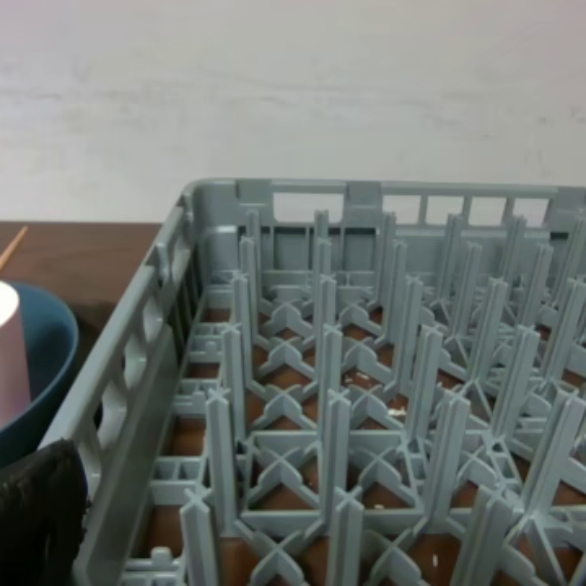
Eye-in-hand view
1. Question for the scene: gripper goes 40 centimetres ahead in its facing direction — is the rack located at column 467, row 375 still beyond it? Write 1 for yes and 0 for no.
0
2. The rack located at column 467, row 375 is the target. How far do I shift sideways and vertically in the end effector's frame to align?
right by 9.0 centimetres and down by 12.9 centimetres
